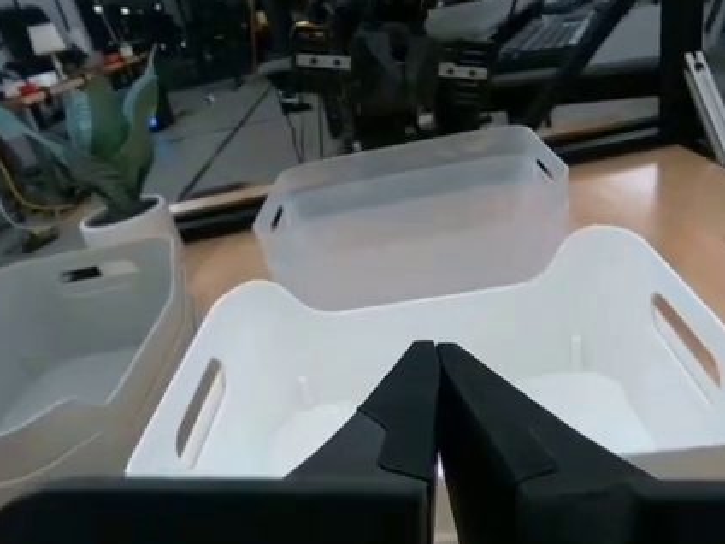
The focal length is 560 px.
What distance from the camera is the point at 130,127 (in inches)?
23.16

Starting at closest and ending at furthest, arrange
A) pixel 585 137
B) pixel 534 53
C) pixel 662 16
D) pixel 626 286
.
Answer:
pixel 626 286 → pixel 662 16 → pixel 585 137 → pixel 534 53

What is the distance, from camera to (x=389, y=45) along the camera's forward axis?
47.2 centimetres

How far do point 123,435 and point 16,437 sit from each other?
0.052 meters

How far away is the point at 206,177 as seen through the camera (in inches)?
137.40

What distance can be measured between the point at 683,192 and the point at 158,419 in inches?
21.70

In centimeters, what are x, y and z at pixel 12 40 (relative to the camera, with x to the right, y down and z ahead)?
(-248.8, -164.9, 402.0)

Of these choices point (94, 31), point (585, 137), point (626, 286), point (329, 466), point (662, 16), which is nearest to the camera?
point (329, 466)

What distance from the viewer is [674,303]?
0.199 metres

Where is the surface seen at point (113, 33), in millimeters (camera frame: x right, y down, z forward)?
(-1904, -1828, 4310)

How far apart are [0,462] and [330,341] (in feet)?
0.472

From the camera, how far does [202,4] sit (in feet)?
14.530

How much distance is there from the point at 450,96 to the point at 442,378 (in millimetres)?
463

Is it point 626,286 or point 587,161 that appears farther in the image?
point 587,161

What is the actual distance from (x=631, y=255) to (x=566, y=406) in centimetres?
7.8

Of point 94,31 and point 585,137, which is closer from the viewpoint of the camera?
point 585,137

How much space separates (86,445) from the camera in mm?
232

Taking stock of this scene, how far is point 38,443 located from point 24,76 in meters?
4.627

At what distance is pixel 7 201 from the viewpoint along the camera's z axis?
364.5cm

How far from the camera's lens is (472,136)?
0.425 meters

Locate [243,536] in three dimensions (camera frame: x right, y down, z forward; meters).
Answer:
(-0.008, 0.017, 0.036)

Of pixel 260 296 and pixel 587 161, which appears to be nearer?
pixel 260 296

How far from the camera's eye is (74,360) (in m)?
0.411
